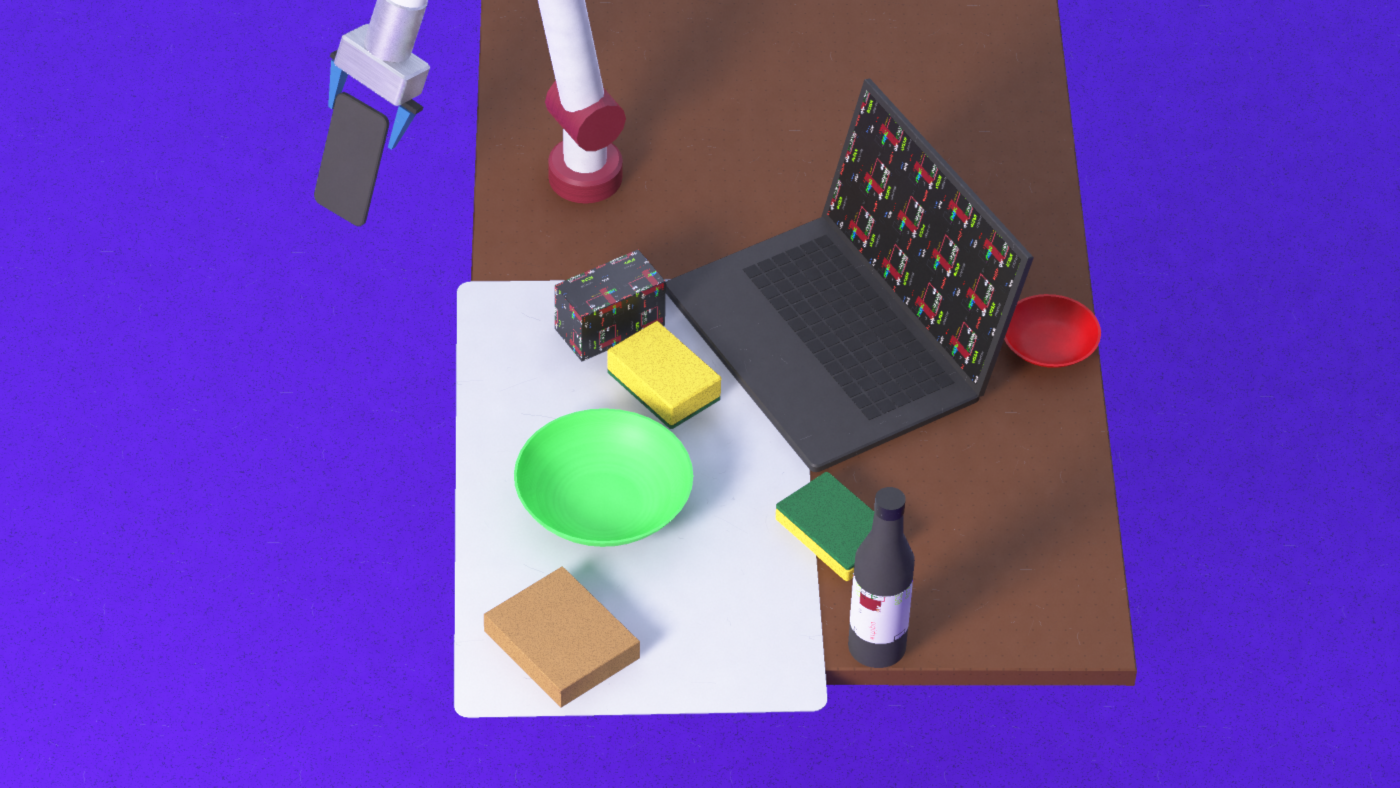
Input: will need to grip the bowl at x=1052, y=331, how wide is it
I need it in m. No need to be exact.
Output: 0.1 m
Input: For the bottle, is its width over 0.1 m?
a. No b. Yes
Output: a.
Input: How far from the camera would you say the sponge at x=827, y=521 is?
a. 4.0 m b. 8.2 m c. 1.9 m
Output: a.
